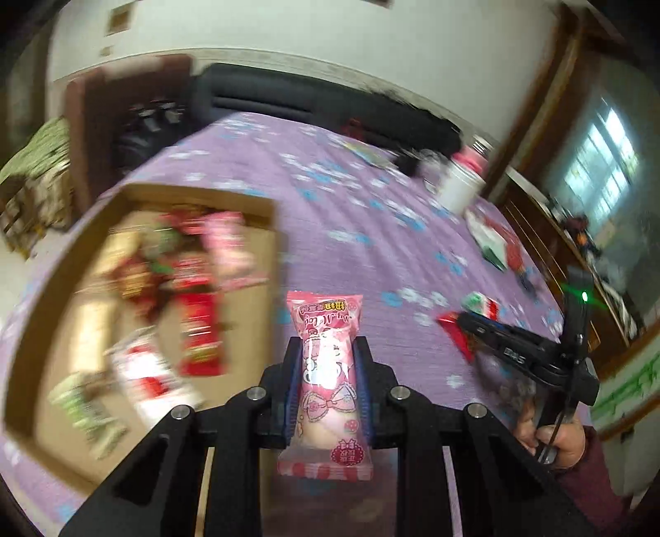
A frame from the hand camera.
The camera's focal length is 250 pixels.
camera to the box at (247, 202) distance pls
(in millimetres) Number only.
267
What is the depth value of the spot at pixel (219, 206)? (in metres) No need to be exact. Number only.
0.26
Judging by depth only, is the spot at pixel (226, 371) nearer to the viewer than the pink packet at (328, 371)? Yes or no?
no
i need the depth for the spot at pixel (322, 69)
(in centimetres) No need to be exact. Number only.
124
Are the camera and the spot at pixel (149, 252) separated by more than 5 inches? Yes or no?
yes
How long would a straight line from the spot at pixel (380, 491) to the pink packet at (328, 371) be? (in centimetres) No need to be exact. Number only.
13
